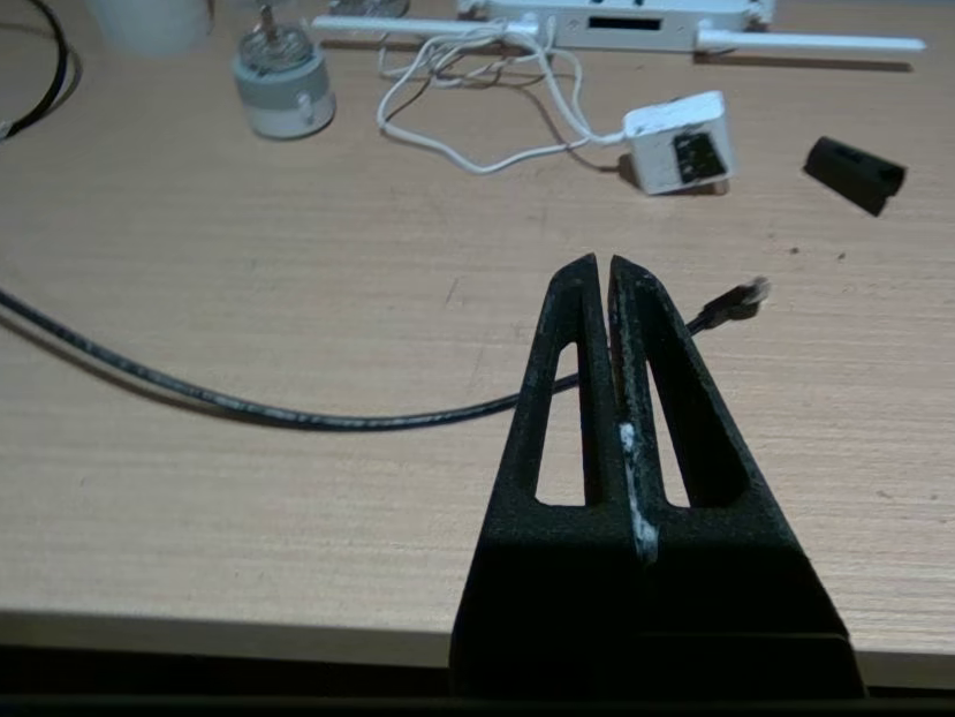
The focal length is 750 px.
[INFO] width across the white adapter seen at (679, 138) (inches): 2
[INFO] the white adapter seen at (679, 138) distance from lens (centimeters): 43
